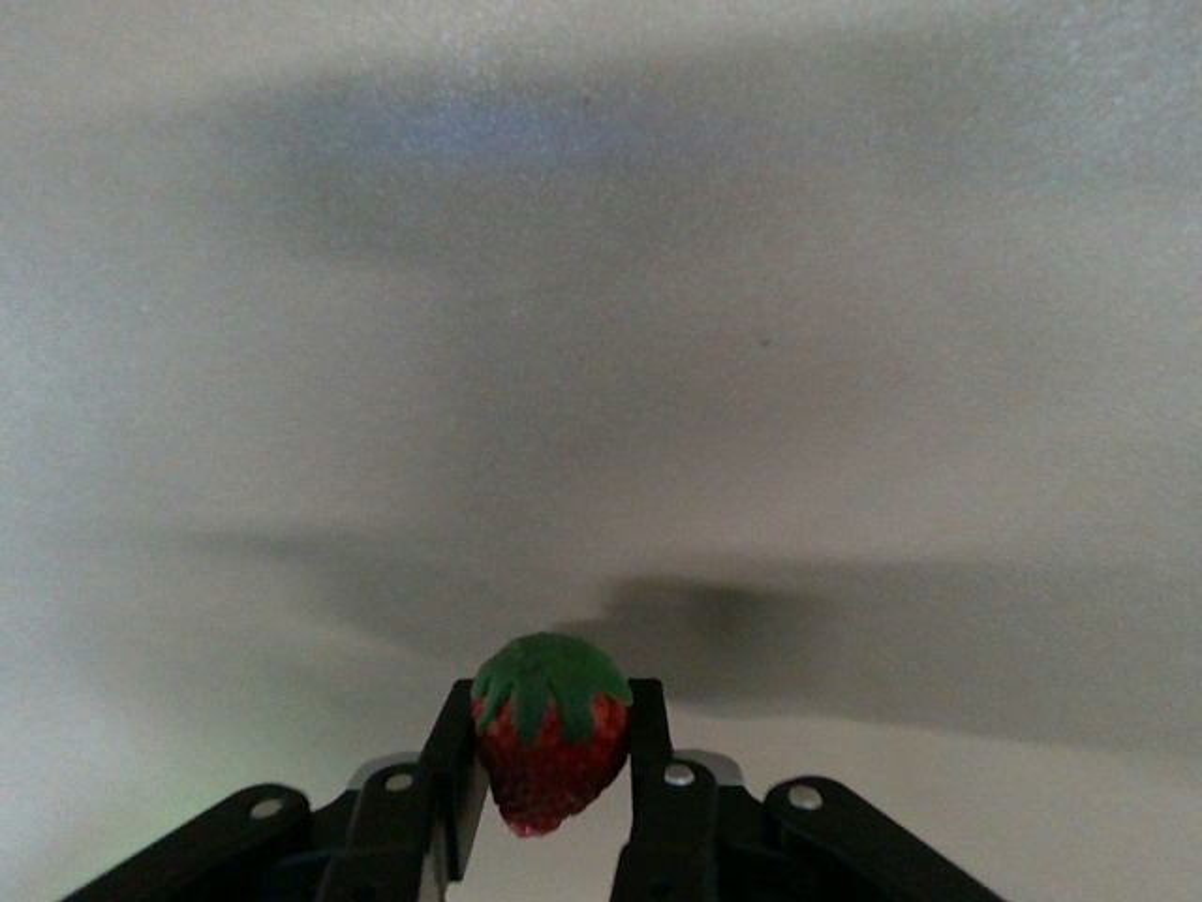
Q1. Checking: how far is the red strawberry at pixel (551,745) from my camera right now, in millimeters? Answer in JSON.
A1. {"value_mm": 133}

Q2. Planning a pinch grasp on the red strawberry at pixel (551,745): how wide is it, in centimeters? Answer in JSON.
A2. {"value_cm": 3.0}

